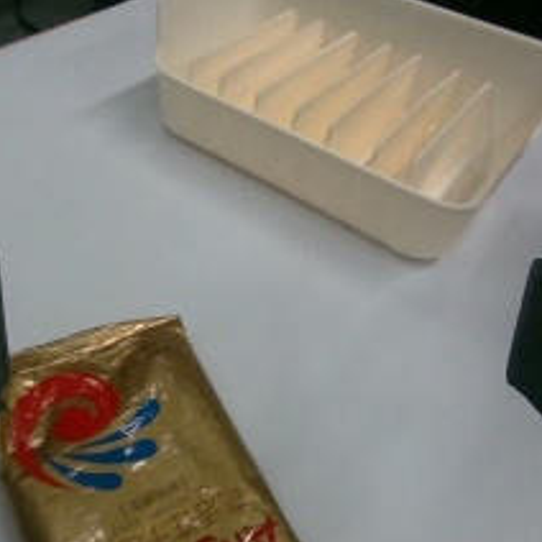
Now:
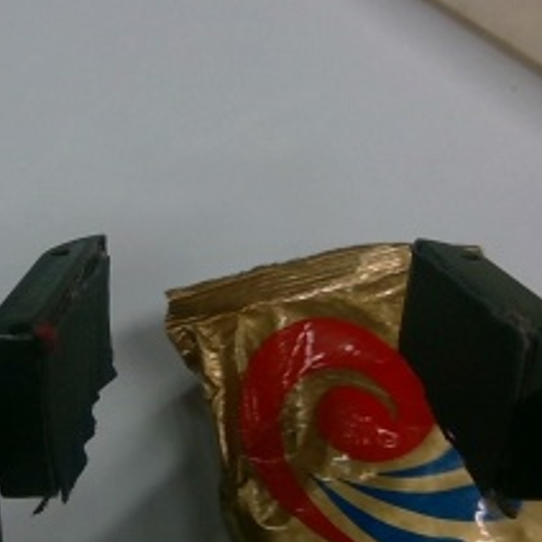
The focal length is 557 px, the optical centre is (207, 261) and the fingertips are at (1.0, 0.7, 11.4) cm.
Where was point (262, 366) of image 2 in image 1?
[24, 405]
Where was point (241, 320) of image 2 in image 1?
[16, 380]
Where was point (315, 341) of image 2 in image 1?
[57, 386]
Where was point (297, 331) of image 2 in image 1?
[48, 382]
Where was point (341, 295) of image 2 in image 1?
[80, 358]
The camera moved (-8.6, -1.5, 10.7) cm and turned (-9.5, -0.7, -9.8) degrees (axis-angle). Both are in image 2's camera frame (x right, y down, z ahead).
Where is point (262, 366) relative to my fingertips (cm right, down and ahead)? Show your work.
Match in image 1: (24, 405)
Lens distortion: small
Without the rotation = (24, 405) rotated by (9.5, 0.7, 9.8) degrees = (22, 278)
Disparity in x = 22 − 262 = -240 px
Pixels from centre = 22 − 207 = -185 px
Depth = (focal length × move right − pixels from centre × move ahead) ÷ disparity = (557 × (-8.6) − (-185) × 10.7) ÷ (-240) = (-4790.2 − (-1979.5)) ÷ (-240) = -2810.7 ÷ (-240) = 11.7 cm
Right of the camera = (x − centre x) × depth ÷ focal length = (262 − 207) × 11.7 ÷ 557 = 1.2 cm
Down from the camera = (y − centre y) × depth ÷ focal length = (366 − 261) × 11.7 ÷ 557 = 2.2 cm
From the fingertips = (right, down, depth) − fingertips = (1.2, 2.2, 11.7) − (1.0, 0.7, 11.4) = (0.2, 1.5, 0.3) cm
Between the fingers? maybe
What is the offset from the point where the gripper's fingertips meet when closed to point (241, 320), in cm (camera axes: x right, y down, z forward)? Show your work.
Match in image 1: (16, 380)
Lens distortion: small
Without the rotation = (16, 380) rotated by (9.5, 0.7, 9.8) degrees = (17, 253)
Disparity in x = 17 − 241 = -224 px
Pixels from centre = 17 − 207 = -190 px
Depth = (focal length × move right − pixels from centre × move ahead) ÷ disparity = (557 × (-8.6) − (-190) × 10.7) ÷ (-224) = (-4790.2 − (-2033)) ÷ (-224) = -2757.2 ÷ (-224) = 12.3 cm
Right of the camera = (x − centre x) × depth ÷ focal length = (241 − 207) × 12.3 ÷ 557 = 0.8 cm
Down from the camera = (y − centre y) × depth ÷ focal length = (320 − 261) × 12.3 ÷ 557 = 1.3 cm
From the fingertips = (right, down, depth) − fingertips = (0.8, 1.3, 12.3) − (1.0, 0.7, 11.4) = (-0.2, 0.6, 0.9) cm
Between the fingers? maybe
